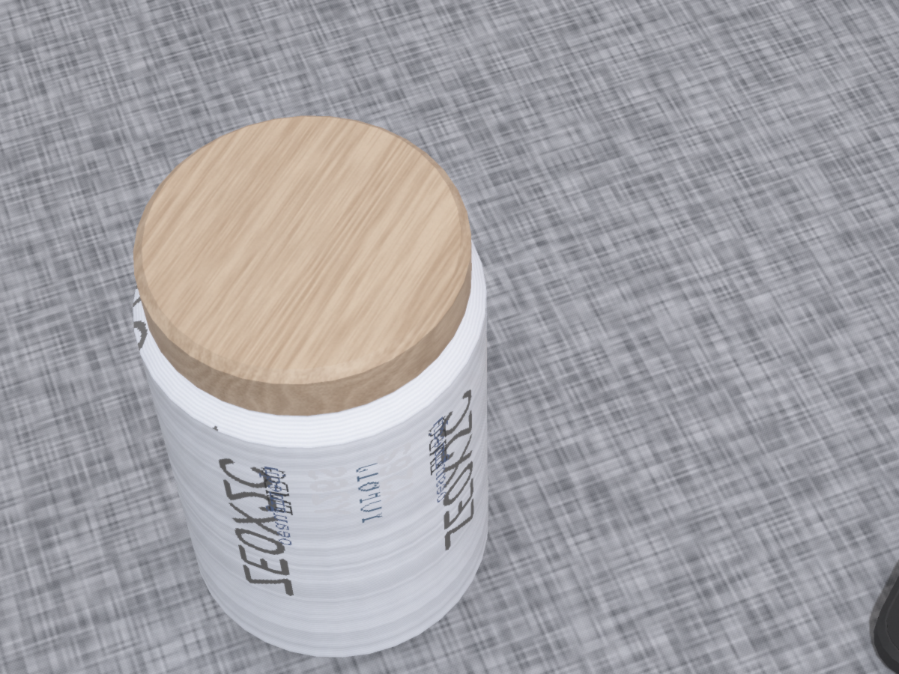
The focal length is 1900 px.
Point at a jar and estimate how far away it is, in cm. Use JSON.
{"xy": [320, 379], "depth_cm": 35.5}
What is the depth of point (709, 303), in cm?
50.9
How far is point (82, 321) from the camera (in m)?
0.510
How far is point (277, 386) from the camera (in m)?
0.356
